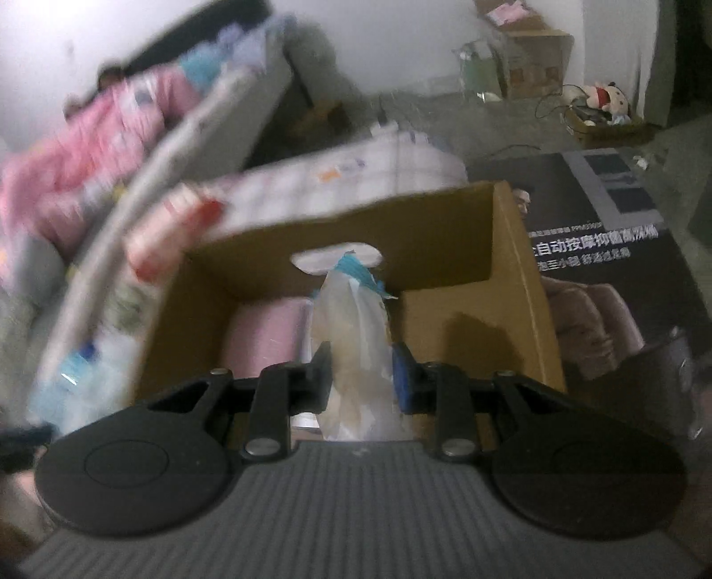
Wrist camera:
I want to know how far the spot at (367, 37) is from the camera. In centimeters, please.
approximately 138.0 cm
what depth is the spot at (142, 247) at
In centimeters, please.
approximately 44.7 cm
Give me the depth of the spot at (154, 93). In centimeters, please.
approximately 81.7 cm
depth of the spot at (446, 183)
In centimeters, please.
approximately 41.3 cm
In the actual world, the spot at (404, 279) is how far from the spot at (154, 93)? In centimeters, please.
approximately 108.5 cm
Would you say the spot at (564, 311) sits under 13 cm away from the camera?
no
